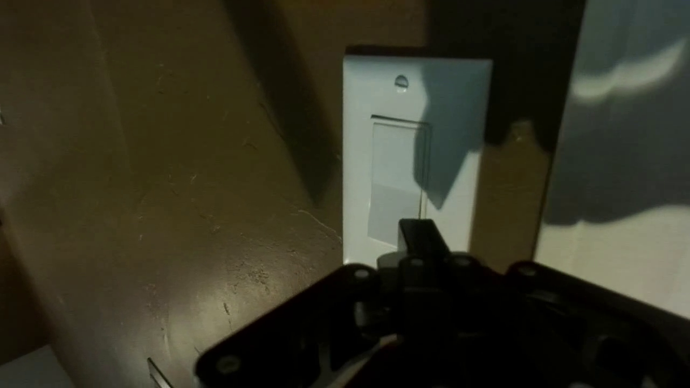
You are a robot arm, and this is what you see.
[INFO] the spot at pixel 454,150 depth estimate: 0.168 meters
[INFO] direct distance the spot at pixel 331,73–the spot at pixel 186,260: 0.300 meters
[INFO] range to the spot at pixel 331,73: 0.205 meters
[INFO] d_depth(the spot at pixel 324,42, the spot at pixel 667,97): 0.087 meters
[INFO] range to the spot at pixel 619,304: 0.102 meters
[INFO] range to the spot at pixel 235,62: 0.260 meters
